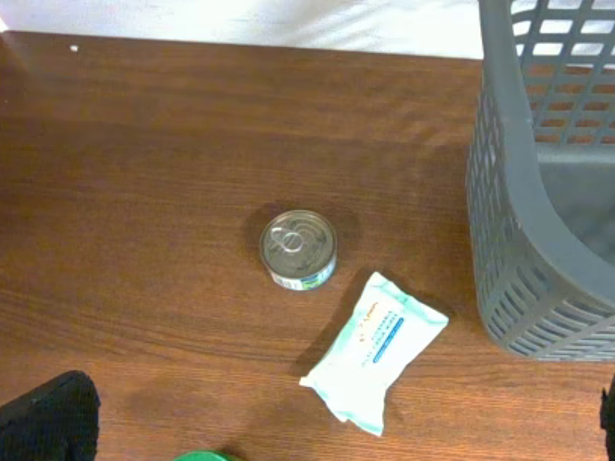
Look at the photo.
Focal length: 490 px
Q: please estimate depth for pixel (315, 413)
Round it. Tell me briefly.
A: 18 in from the camera.
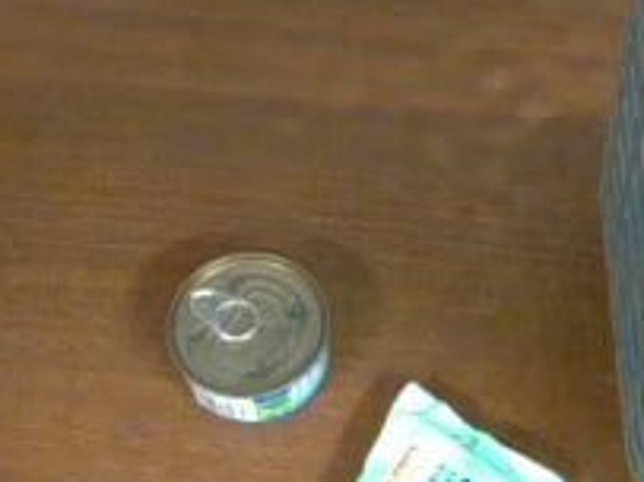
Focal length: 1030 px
Q: please estimate depth for pixel (448, 14)
Round it. Tell me briefly.
A: 24 in from the camera.
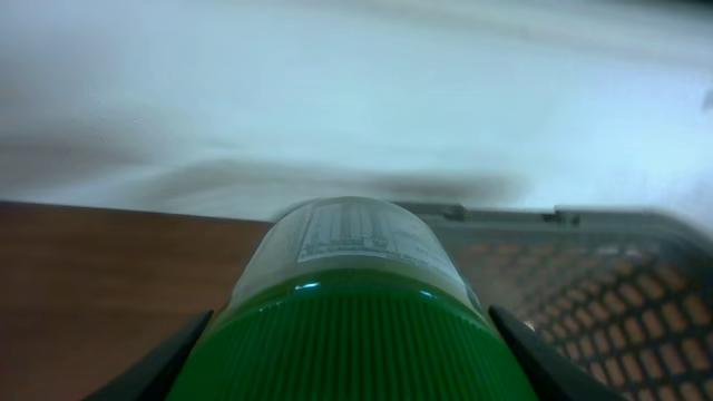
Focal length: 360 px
Q: please estimate depth for pixel (548, 256)
Round it. Tell me briefly.
A: 14 in from the camera.
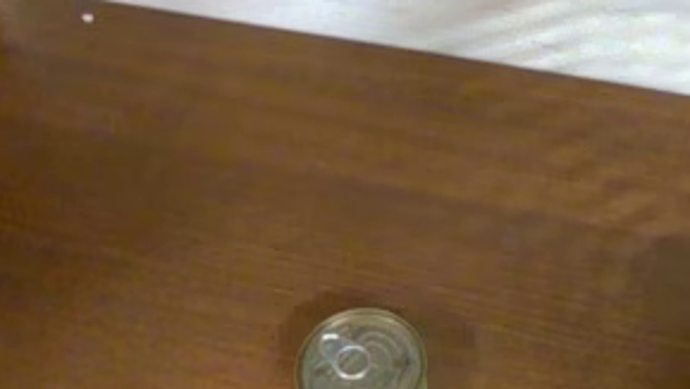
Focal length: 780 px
Q: please estimate depth for pixel (426, 275)
Round it. Tell me briefly.
A: 21 in from the camera.
